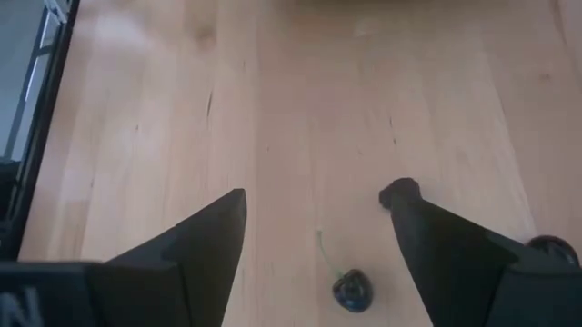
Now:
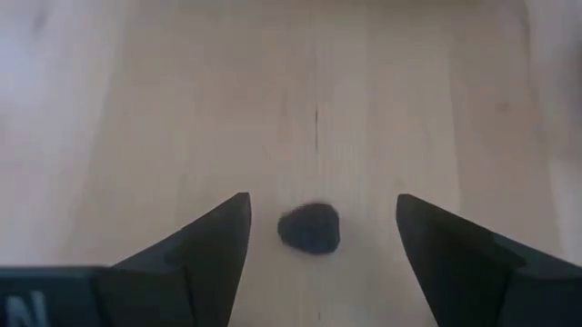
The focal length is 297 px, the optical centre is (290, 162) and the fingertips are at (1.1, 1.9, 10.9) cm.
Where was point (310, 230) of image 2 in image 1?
[401, 195]
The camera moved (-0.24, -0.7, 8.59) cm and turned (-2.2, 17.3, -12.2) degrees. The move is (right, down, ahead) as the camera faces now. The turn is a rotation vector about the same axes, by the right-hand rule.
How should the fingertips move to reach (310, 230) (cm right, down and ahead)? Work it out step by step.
Match in image 1: (401, 195)
Lens distortion: small
Corrected for the turn = (401, 195) rotated by (2.2, -17.3, 12.2) degrees = (299, 194)
Disparity in y = 194 − 230 = -36 px
Pixels from centre = 194 − 162 = 32 px
Depth = (focal length × move down − pixels from centre × move ahead) / disparity = (297 × (-0.7) − 32 × 8.59) / (-36) = (-207.9 − 274.88) / (-36) = -482.78 / (-36) = 13.4 cm
Right of the camera = (x − centre x) × depth / focal length = (310 − 290) × 13.4 / 297 = 0.9 cm
Down from the camera = (y − centre y) × depth / focal length = (230 − 162) × 13.4 / 297 = 3.1 cm
From the fingertips = (right, down, depth) − fingertips = (0.9, 3.1, 13.4) − (1.1, 1.9, 10.9) = (-0.2, 1.2, 2.5) cm
Between the fingers? no
